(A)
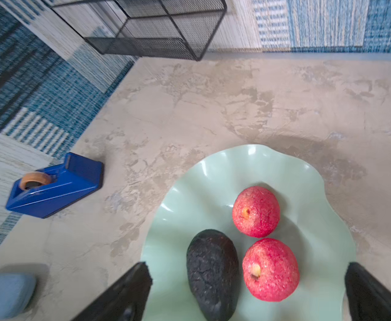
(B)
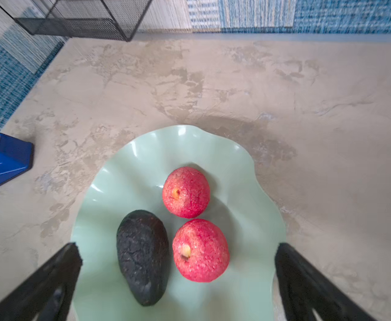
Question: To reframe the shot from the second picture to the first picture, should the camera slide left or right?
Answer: left

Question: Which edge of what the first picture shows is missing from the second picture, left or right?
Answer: left

